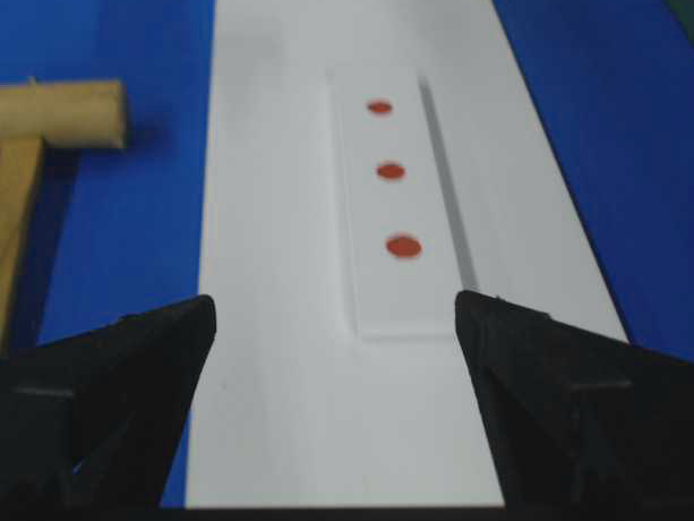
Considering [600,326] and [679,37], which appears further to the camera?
[679,37]

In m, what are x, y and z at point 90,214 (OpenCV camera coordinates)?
(-0.152, -0.027, 0.433)

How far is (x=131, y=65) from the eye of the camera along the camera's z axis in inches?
20.88

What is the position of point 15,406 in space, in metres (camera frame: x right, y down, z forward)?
(-0.039, 0.017, 0.086)

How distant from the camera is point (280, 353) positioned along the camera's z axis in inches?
14.60

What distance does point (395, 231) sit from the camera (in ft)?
1.32

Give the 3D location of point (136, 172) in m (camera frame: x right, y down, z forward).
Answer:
(-0.131, -0.055, 0.457)

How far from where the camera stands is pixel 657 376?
0.314ft

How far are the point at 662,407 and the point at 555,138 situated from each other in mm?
426

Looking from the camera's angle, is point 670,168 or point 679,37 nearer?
point 670,168

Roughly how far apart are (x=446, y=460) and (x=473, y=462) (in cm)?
1.2

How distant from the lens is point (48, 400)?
87 mm

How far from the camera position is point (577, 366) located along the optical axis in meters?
0.10

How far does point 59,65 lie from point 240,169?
0.587 feet

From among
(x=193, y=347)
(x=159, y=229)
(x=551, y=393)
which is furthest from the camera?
(x=159, y=229)

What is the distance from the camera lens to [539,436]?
12.6cm

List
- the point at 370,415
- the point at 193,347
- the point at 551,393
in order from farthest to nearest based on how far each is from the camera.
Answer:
the point at 370,415 → the point at 193,347 → the point at 551,393

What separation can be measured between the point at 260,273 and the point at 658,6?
0.42m

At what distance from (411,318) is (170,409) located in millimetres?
237

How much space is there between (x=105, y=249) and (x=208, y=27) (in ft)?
0.75

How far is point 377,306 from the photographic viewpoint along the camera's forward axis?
14.54 inches

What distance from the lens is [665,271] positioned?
41.9cm
